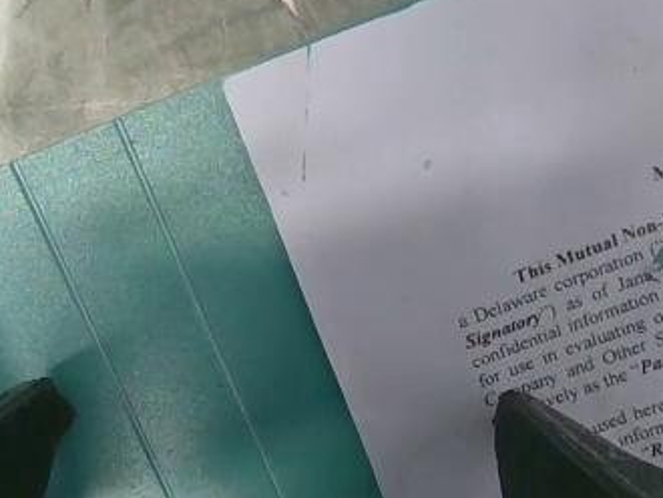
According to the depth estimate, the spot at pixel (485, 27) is 5.5 inches from the camera.
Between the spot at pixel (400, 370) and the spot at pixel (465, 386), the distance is 0.5 inches.
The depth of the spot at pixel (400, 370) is 5.9 inches.
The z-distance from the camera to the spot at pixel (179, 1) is 5.5 inches.
